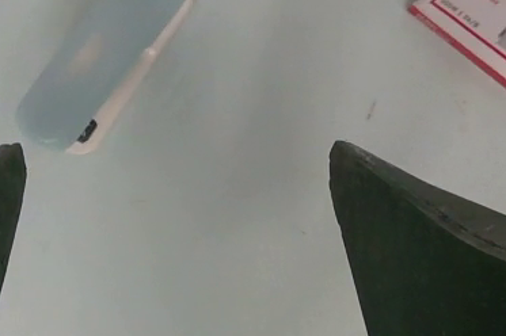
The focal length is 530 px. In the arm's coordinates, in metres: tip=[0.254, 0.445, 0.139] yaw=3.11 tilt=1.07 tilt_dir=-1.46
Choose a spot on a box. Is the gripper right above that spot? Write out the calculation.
Box: pixel (505, 22)
Going straight down, the gripper lands at: (238, 167)
Error right in the image ≈ 0.123 m
Error up in the image ≈ 0.062 m
Image right, in the arm's axes = (cos(yaw), sin(yaw)) = (cos(3.11), sin(3.11)) = (-1.000, 0.032)
Image up, in the arm's axes = (-sin(yaw), cos(yaw)) = (-0.032, -1.000)
Move = error right × image right + error up × image up = 0.123 × (-1.000, 0.032) + 0.062 × (-0.032, -1.000) = (-0.125, -0.058) m
Goal = tip + move = (0.254, 0.445) + (-0.125, -0.058) = (0.129, 0.387) m
Distance to move = √((-0.125)² + (-0.058)²) = 0.138 m
Lined up (within 0.02 m)? 0.138 ≥ 0.02, so no
